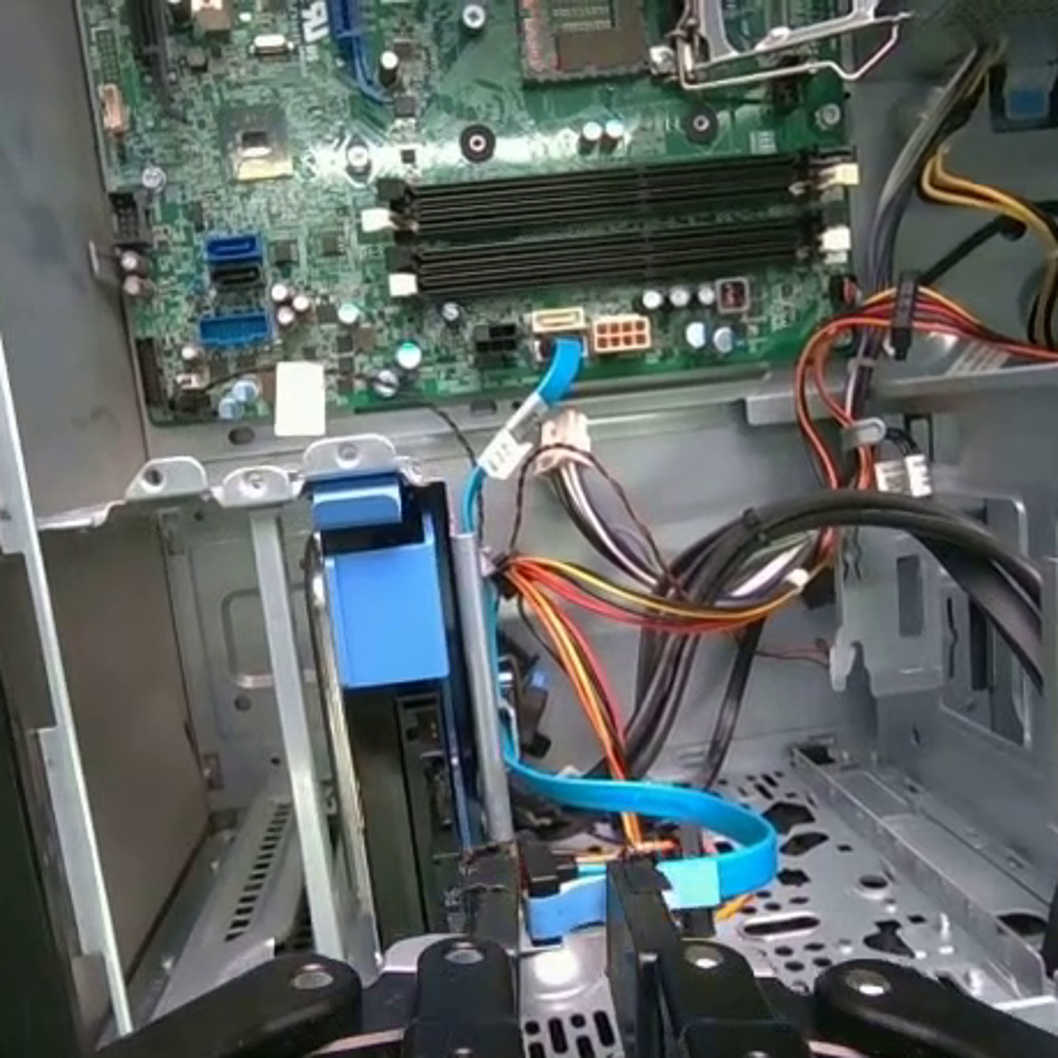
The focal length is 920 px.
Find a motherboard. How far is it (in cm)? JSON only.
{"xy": [374, 197], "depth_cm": 30.1}
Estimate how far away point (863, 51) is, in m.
0.29
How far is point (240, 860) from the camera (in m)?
0.28
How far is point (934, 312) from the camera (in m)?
0.28
